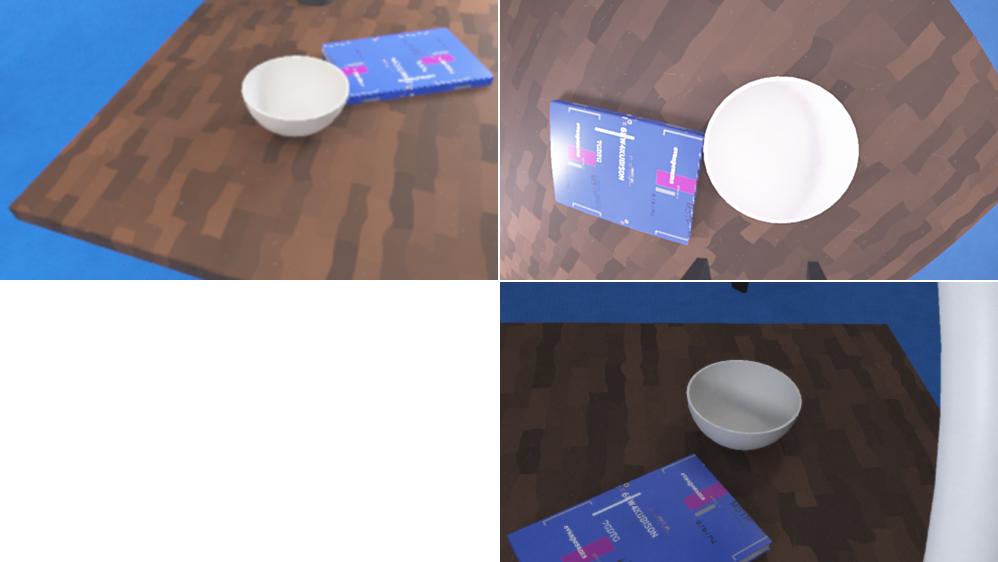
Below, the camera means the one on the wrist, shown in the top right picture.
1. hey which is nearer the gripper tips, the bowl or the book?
the bowl
